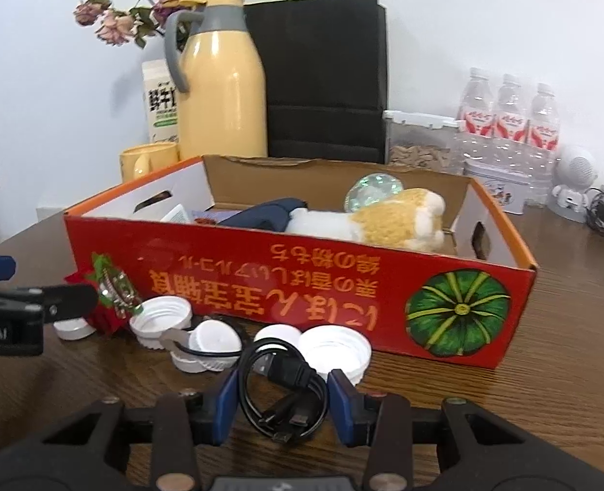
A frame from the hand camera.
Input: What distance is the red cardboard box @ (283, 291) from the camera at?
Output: approx. 21.1 centimeters
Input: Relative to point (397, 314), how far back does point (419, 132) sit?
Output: approx. 32.1 centimeters
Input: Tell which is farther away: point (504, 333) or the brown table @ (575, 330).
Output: the brown table @ (575, 330)
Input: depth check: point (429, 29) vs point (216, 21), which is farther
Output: point (429, 29)
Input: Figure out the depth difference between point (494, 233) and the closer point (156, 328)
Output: approx. 4.5 centimeters
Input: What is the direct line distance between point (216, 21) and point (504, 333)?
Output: approx. 52.6 centimeters
